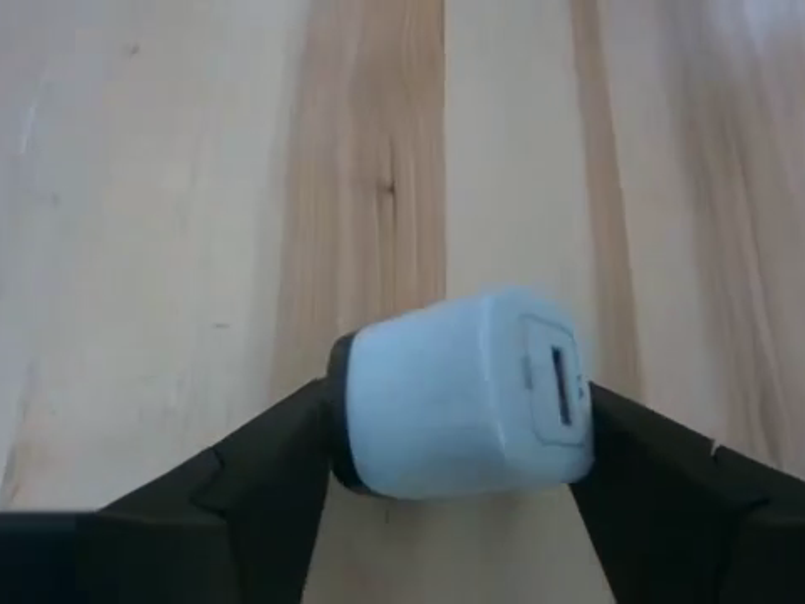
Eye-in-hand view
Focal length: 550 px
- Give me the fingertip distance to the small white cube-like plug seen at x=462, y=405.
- Around 32 millimeters
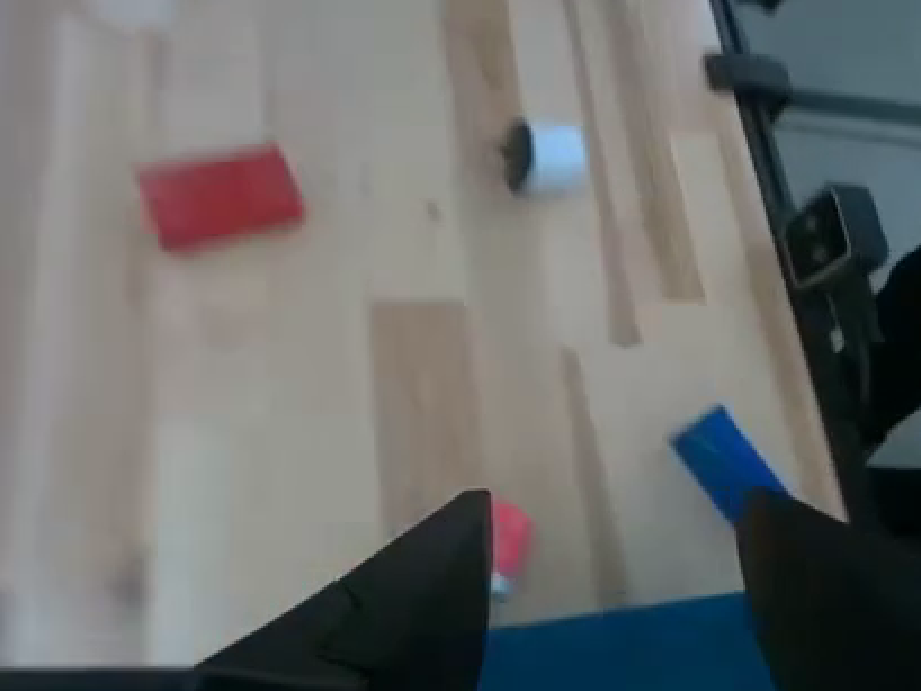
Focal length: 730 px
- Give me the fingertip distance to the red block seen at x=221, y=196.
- Around 280 millimeters
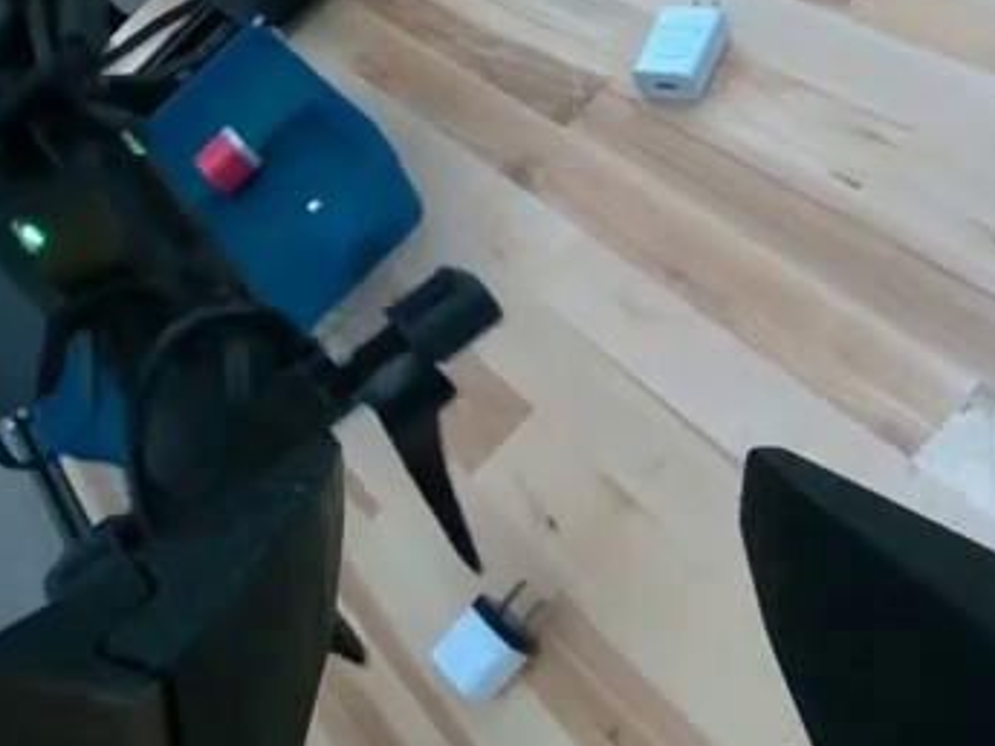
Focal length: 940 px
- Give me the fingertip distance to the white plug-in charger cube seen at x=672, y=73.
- Around 431 millimeters
